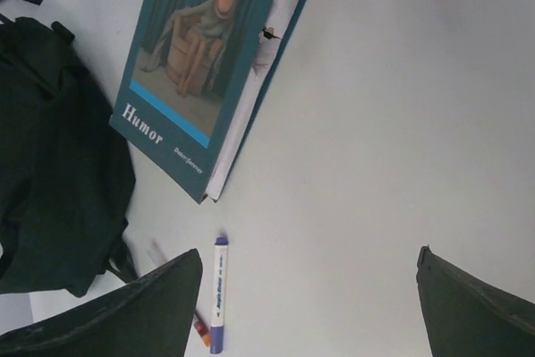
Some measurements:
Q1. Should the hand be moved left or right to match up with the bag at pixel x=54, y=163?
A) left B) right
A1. A)

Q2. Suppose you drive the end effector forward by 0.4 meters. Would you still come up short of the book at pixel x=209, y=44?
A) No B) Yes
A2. A)

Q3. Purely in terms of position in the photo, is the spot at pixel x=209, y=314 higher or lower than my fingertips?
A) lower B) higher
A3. A)

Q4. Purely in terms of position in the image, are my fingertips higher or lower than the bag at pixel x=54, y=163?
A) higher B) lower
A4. B)

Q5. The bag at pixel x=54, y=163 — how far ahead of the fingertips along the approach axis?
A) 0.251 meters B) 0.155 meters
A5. A)

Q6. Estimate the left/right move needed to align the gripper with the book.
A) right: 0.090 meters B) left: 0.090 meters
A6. B)

